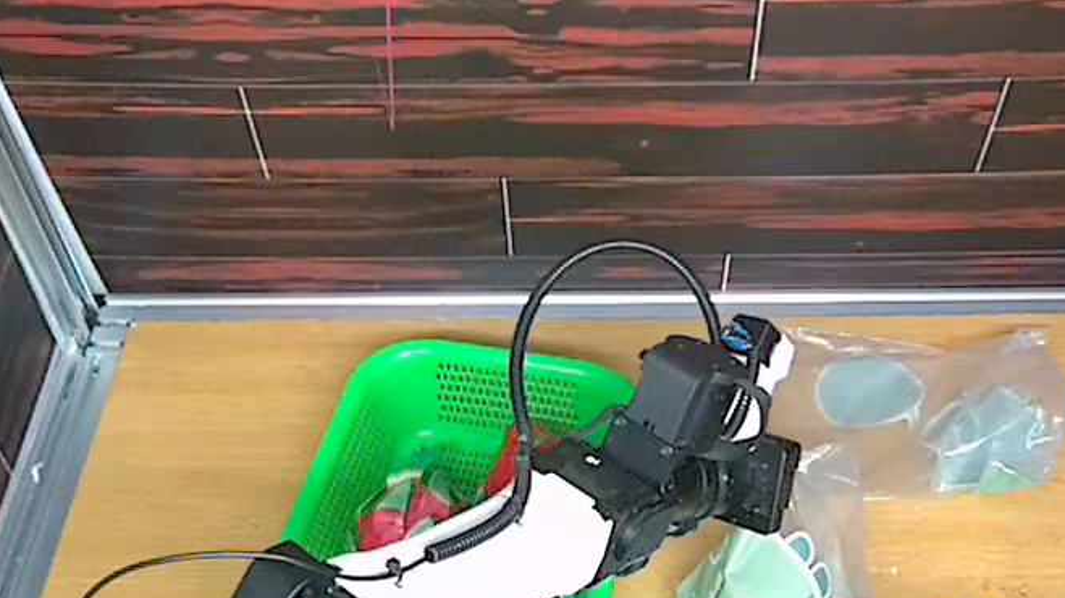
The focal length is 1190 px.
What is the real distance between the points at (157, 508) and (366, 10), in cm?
48.4
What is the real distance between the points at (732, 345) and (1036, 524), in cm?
41.6
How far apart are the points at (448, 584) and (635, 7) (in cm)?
59.0
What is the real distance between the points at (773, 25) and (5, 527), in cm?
83.6
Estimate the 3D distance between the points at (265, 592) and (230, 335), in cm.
76.0
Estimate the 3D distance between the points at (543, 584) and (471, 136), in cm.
53.1
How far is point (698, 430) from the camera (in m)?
0.751
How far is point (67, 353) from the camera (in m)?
1.264
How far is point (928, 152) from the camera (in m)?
1.103
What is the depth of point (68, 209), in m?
1.175
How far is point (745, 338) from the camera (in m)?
0.820
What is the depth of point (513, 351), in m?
0.826
